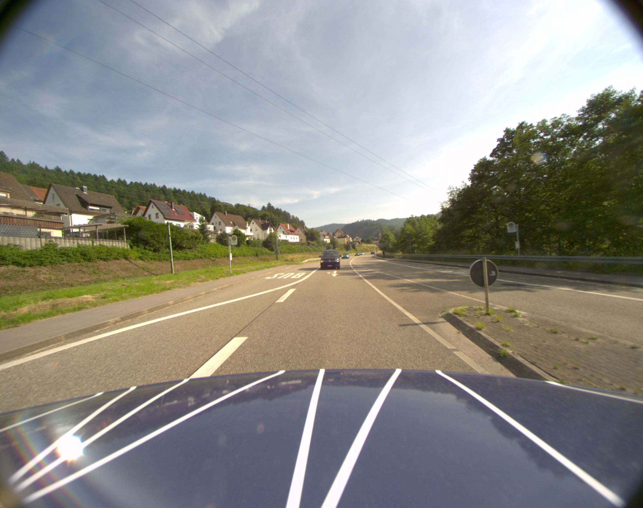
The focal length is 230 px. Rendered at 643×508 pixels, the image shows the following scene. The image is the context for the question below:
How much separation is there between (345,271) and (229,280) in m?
9.69

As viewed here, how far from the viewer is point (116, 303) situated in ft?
26.4

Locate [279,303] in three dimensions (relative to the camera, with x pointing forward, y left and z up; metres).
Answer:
(7.82, 1.48, -1.63)

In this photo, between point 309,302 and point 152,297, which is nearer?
point 309,302

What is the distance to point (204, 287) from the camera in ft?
38.9

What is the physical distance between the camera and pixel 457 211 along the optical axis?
25.8 meters

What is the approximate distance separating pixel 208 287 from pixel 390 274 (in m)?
11.9

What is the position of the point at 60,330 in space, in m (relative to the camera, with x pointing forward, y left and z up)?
(5.35, 6.22, -1.75)

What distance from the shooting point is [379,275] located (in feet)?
51.7

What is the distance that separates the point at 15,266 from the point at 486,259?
4154cm

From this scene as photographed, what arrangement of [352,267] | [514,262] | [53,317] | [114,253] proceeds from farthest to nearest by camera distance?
[114,253] → [352,267] → [514,262] → [53,317]

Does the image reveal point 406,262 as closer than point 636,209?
No

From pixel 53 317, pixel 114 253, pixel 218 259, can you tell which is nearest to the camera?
pixel 53 317

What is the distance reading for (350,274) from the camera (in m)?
17.3

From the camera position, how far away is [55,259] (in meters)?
23.0

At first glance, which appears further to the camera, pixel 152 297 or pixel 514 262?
pixel 514 262

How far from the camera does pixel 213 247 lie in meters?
51.5

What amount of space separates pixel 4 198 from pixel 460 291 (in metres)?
46.6

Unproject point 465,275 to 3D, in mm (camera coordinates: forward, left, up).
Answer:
(14497, -9144, -1236)

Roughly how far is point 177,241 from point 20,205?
664 inches

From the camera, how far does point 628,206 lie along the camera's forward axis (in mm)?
11080

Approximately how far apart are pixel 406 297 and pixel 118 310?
31.3ft

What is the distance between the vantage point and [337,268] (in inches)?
931
